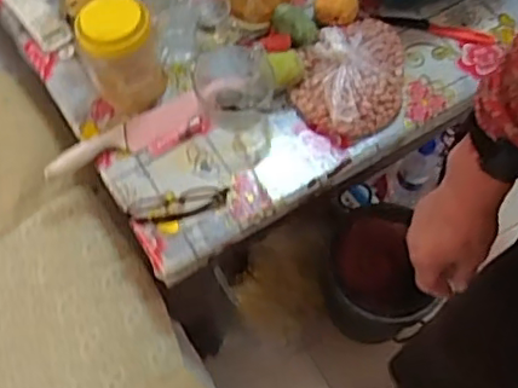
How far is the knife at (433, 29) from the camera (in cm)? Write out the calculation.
Edges: (371, 15), (496, 42)
Real span across the line of sight ≈ 19.1 cm
Span in the image = sqrt((496 - 371)^2 + (42 - 15)^2) = 128 px
Focal length ≈ 690 px
Distance from the camera = focal length * real span / span in the image = 690 * 19.1 / 128 = 103.0 cm
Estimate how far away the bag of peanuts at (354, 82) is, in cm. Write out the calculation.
Edges: (349, 24), (348, 145)
Real span across the line of sight ≈ 16.8 cm
Span in the image = sqrt((349 - 348)^2 + (145 - 24)^2) = 121 px
Distance from the camera = focal length * real span / span in the image = 690 * 16.8 / 121 = 95.8 cm
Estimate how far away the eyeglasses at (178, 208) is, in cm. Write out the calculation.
Edges: (126, 214), (229, 192)
Real span across the line of sight ≈ 13.5 cm
Span in the image = sqrt((229 - 126)^2 + (214 - 192)^2) = 105 px
Distance from the camera = focal length * real span / span in the image = 690 * 13.5 / 105 = 88.7 cm
